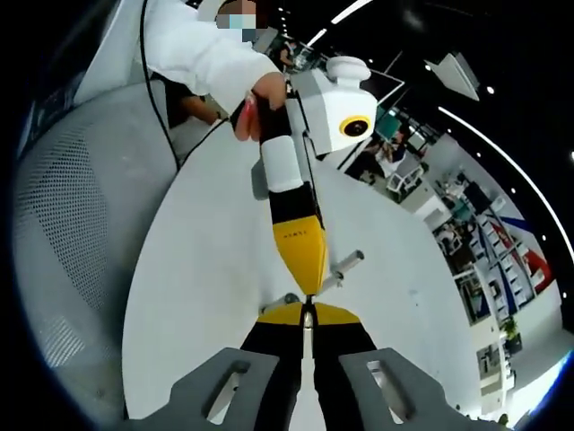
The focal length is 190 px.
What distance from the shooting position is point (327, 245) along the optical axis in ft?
1.196

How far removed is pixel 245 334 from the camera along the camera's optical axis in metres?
0.187

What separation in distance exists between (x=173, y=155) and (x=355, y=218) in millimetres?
449

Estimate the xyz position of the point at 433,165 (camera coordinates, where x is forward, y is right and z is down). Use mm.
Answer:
(4102, 3696, -1471)

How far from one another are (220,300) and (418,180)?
3.797m

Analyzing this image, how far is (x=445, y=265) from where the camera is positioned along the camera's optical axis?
2.482 feet

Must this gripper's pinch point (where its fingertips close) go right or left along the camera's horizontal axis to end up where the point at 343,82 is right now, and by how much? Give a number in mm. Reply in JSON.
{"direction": "right", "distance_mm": 32}

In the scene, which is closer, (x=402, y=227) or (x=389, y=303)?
(x=389, y=303)

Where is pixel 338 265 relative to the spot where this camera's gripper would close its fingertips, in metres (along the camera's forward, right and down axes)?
(0.190, 0.065, 0.017)

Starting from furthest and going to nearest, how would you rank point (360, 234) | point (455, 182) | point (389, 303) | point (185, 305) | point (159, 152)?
point (455, 182)
point (360, 234)
point (389, 303)
point (159, 152)
point (185, 305)

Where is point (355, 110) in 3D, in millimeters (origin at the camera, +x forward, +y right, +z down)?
(128, 45, -85)

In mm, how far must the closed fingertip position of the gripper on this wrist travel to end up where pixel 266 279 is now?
137

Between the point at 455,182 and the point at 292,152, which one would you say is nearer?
the point at 292,152

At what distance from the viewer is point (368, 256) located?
0.416 m

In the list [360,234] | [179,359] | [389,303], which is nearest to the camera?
[179,359]

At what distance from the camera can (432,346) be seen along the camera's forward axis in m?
0.327

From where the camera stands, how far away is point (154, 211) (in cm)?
23.2

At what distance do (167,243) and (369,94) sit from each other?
0.272 meters

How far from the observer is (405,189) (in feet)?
10.517

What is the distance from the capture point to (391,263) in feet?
1.488

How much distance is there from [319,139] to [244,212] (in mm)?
194

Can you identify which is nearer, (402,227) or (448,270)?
(402,227)

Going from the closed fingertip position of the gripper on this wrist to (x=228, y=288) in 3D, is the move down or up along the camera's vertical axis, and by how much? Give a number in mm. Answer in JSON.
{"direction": "down", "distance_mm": 24}

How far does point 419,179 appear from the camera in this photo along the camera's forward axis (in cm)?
304.2

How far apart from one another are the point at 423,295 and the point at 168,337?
61.2 centimetres

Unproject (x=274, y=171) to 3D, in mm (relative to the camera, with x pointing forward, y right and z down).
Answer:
(105, -13, -27)

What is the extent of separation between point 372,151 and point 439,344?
2.271 meters
